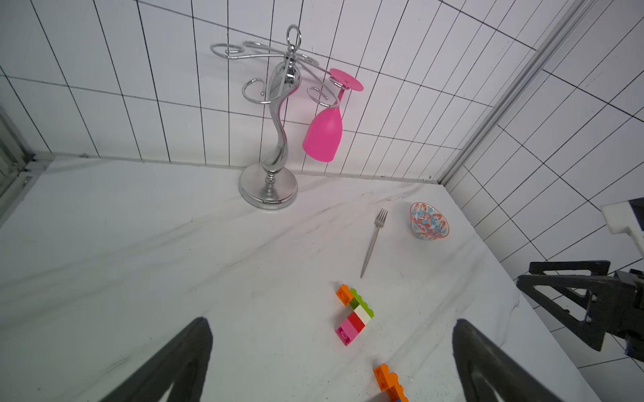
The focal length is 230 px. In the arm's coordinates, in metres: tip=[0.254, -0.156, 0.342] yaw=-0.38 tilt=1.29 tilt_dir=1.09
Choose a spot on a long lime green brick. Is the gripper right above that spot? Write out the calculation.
Long lime green brick: at (356, 300)
Spot straight below the gripper: below the image
Offset right in the image ≈ 0.151 m
Offset up in the image ≈ 0.156 m
Image right, in the arm's axes = (cos(yaw), sin(yaw)) = (cos(-0.38), sin(-0.38)) = (0.929, -0.371)
Image up, in the arm's axes = (-sin(yaw), cos(yaw)) = (0.371, 0.929)
Move = offset right * image right + offset up * image up = 0.151 * (0.929, -0.371) + 0.156 * (0.371, 0.929) = (0.198, 0.089) m
Goal = tip + move = (0.254, -0.156) + (0.198, 0.089) = (0.452, -0.067) m
Length of the move = sqrt(0.198^2 + 0.089^2) = 0.217 m
Lined up (within 0.02 m)? 0.217 >= 0.02, so no
